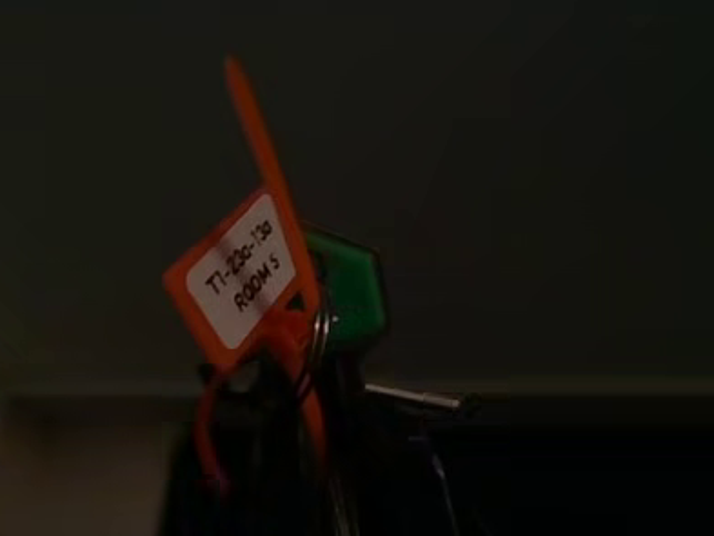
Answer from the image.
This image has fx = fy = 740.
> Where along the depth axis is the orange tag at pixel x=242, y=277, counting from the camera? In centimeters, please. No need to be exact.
10 cm
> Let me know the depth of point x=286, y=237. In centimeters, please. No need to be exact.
11 cm
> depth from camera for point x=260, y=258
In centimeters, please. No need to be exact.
11 cm
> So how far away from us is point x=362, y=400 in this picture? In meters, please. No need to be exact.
0.10 m
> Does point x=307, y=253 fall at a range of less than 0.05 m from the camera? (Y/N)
N
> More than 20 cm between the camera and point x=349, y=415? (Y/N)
N
